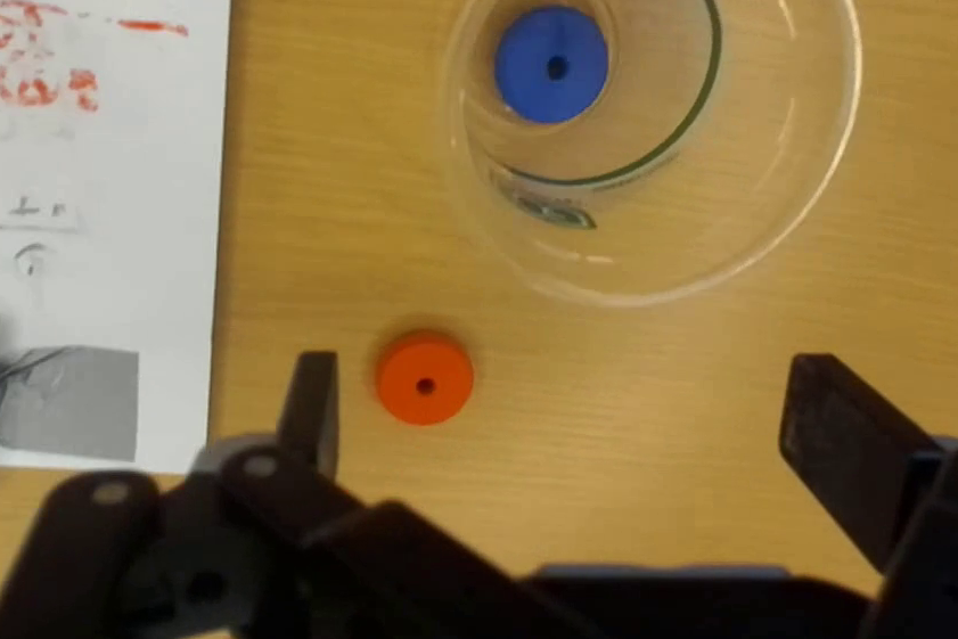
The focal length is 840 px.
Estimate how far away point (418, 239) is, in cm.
29.9
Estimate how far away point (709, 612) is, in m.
0.090
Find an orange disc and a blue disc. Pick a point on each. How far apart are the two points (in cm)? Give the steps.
Orange disc: at (426, 368), depth ≈ 30.9 cm
Blue disc: at (553, 60), depth ≈ 27.1 cm
Gap in the image plane ≈ 11.2 cm
Depth gap = 30.9 - 27.1 = 3.8 cm
Straight-line distance = sqrt(gap in the image plane^2 + depth gap^2) = sqrt(11.2^2 + 3.8^2) = 11.8 cm
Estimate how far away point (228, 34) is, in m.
0.265
